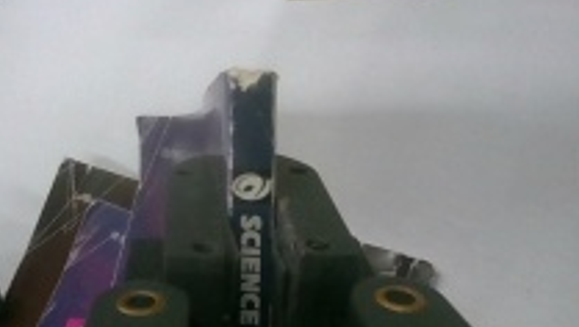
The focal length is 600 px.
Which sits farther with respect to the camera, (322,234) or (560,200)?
(560,200)

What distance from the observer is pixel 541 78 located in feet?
0.80

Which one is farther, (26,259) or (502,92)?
(26,259)

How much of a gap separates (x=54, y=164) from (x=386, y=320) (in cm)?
32.6

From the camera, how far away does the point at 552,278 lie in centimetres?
21.0

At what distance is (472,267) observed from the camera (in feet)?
0.73

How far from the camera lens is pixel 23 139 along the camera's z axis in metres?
0.38

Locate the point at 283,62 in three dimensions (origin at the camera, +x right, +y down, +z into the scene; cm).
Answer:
(-0.4, -5.0, 30.5)

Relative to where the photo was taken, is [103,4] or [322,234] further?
[103,4]

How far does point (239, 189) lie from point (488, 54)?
19.4 cm

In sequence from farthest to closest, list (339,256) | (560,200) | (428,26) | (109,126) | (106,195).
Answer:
(109,126) > (106,195) > (428,26) > (560,200) > (339,256)

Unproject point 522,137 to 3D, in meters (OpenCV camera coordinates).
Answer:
(0.082, -0.010, 0.236)

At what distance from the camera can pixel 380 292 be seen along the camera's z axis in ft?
0.25

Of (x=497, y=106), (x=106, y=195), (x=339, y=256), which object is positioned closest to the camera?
(x=339, y=256)

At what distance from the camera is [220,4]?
35.0 cm

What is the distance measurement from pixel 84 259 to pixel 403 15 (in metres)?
0.19

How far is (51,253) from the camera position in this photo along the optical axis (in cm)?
30.9

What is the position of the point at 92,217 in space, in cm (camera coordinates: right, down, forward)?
(-9.7, 2.7, 28.5)

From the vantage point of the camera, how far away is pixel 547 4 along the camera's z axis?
25.6 cm

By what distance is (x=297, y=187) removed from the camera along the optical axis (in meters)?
0.10

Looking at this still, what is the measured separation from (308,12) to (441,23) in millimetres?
70

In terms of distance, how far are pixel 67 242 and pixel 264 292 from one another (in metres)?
0.25

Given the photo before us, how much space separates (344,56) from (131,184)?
0.12m
